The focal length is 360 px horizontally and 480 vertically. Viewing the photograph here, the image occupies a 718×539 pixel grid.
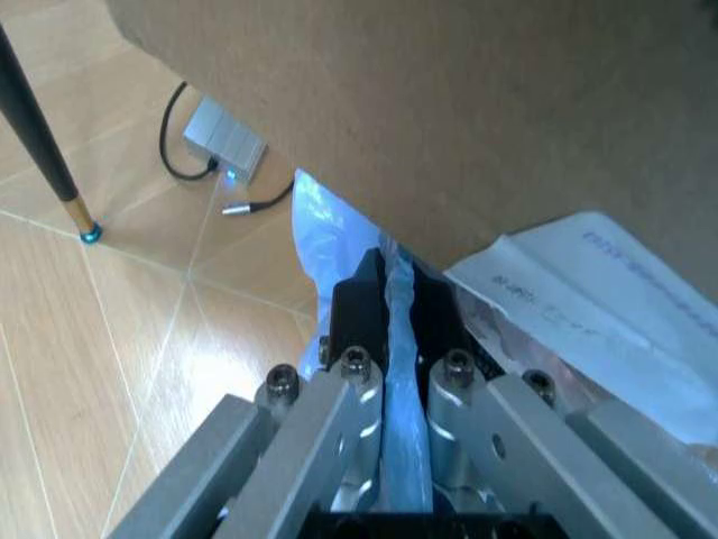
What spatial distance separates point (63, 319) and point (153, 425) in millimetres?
207

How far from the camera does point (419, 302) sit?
0.373 feet

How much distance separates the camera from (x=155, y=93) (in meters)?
0.746

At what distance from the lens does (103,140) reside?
0.703m

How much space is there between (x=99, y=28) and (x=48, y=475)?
2.160 ft

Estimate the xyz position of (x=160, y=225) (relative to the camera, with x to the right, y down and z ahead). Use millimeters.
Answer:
(-369, -65, 678)

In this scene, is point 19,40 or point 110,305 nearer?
point 110,305

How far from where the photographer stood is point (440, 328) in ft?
0.350

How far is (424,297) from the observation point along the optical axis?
11.5 cm

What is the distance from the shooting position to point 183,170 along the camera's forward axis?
2.334ft

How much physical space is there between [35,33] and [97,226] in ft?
1.227

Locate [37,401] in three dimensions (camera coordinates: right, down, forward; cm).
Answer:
(-50.9, 15.3, 57.4)

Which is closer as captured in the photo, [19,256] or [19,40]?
[19,256]

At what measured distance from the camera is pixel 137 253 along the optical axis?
0.658 meters

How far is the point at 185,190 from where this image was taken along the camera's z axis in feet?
2.302

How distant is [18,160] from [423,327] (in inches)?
34.36
